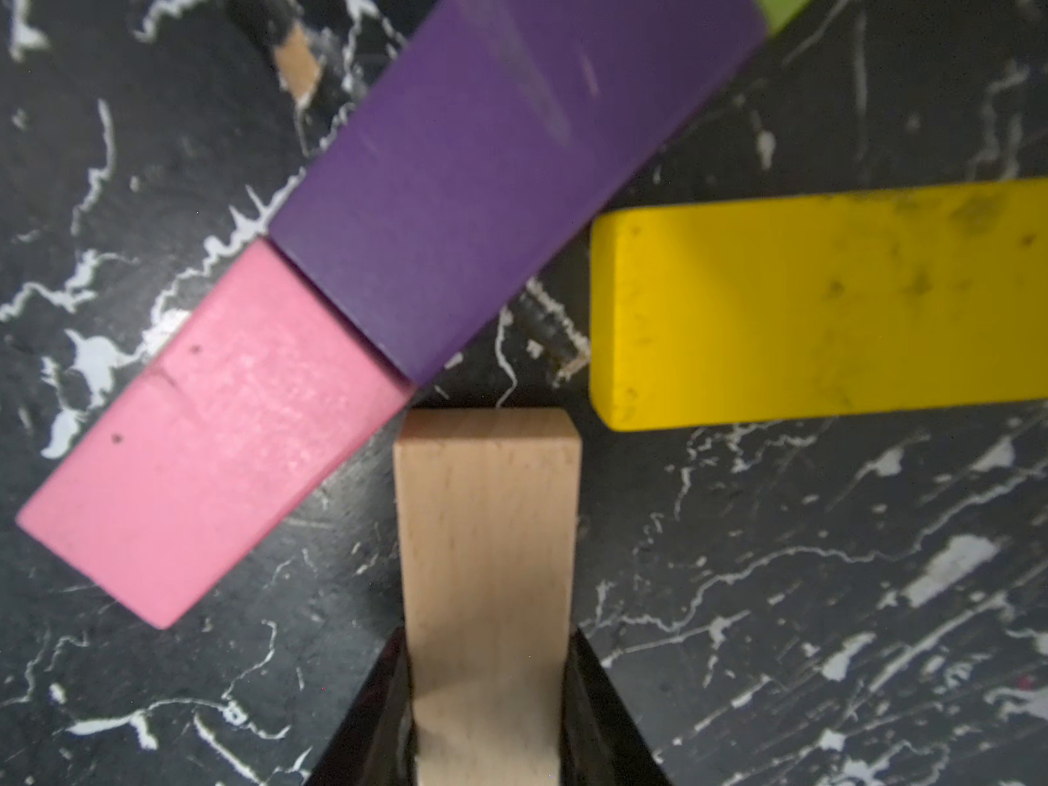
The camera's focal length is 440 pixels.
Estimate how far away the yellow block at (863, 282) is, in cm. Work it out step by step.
True size: about 3.0 cm
Opposite edges: (857, 193), (873, 412)
Apparent size = sqrt((873 - 857)^2 + (412 - 193)^2) = 220 px
Distance = focal length * true size / apparent size = 440 * 3.0 / 220 = 6.0 cm
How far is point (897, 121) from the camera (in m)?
0.067
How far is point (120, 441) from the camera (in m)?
0.064
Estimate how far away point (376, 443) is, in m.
0.080
